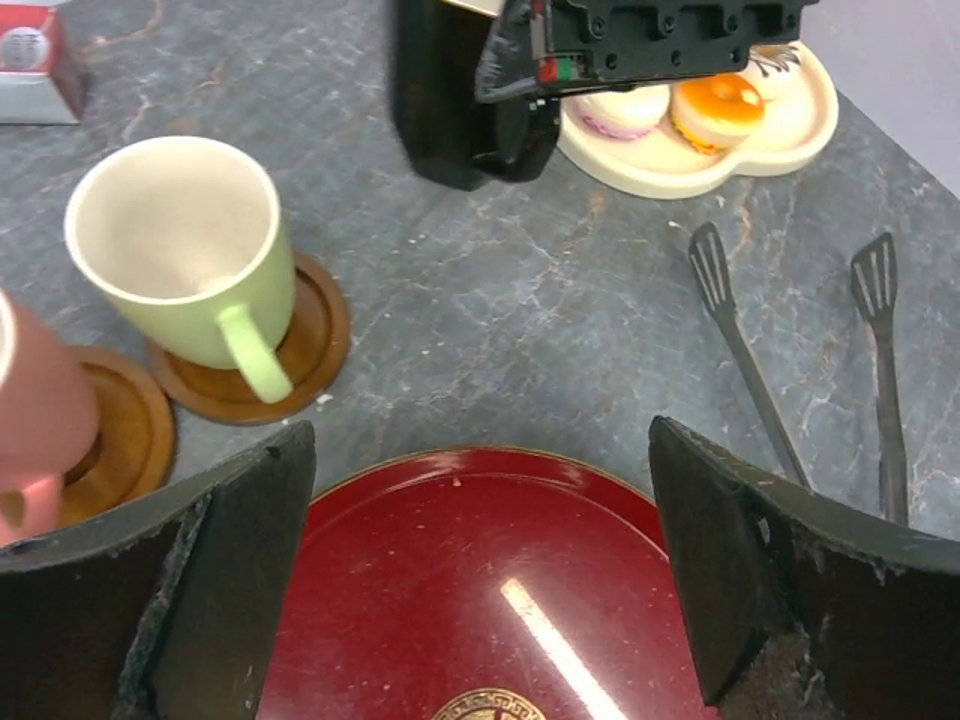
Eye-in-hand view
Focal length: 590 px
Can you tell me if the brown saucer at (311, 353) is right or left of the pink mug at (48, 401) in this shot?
right
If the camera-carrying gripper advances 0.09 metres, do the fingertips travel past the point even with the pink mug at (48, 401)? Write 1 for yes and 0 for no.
1
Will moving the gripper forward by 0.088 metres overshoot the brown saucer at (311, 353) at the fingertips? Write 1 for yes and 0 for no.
0
